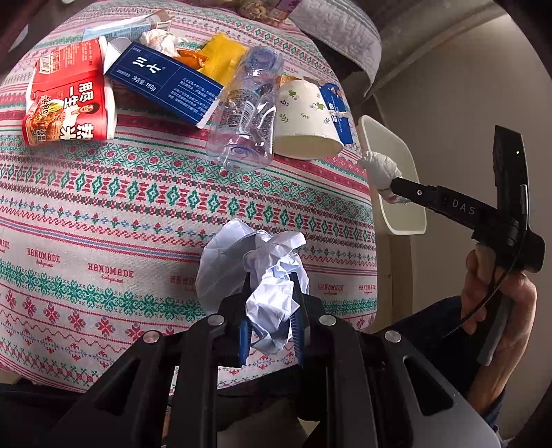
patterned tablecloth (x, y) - <103, 206>
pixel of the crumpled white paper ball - <262, 271>
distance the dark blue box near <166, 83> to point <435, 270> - 849 millimetres
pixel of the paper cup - <307, 120>
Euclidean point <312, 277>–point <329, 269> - 27 millimetres
